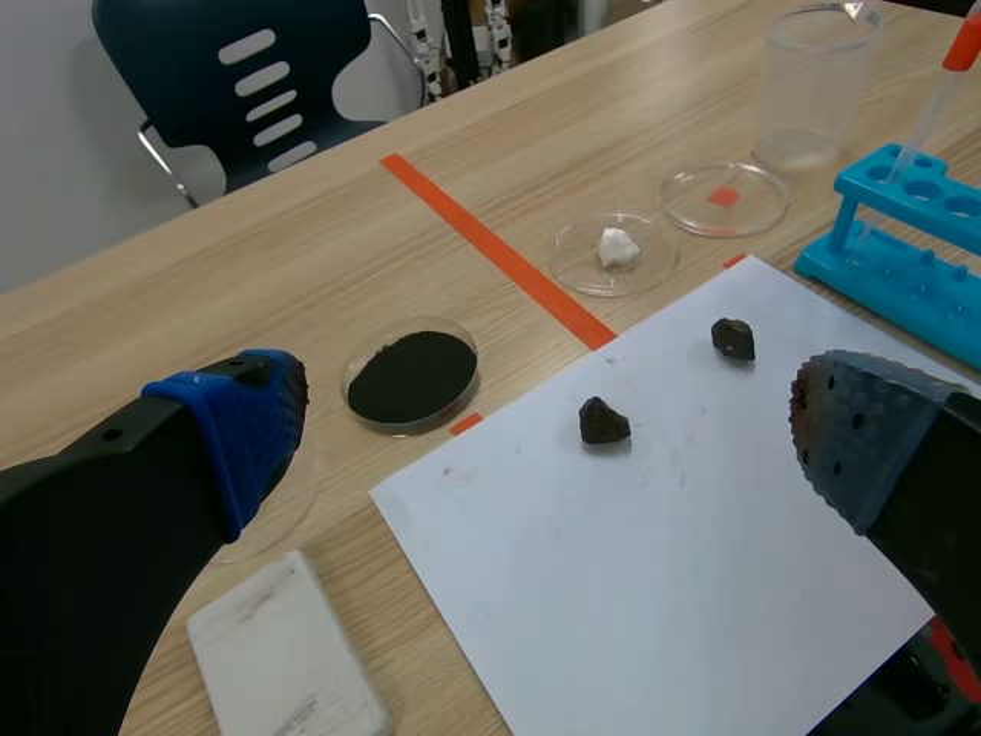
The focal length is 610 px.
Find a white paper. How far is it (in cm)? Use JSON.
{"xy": [669, 586], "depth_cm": 27.4}
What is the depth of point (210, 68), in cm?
100.5
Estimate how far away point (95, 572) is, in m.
0.07
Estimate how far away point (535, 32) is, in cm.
212.0
